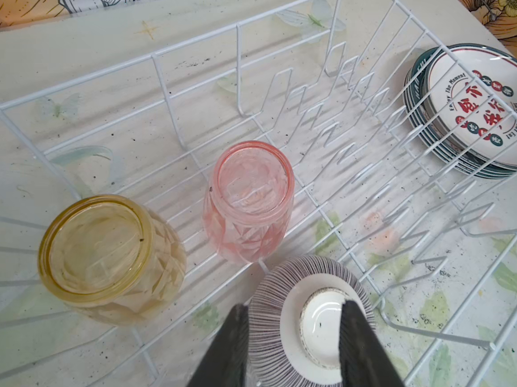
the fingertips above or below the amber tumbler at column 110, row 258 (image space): below
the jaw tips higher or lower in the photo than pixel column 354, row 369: higher
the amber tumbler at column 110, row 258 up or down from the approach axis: down
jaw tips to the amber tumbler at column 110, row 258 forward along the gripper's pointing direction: 76 millimeters
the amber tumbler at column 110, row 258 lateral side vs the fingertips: left
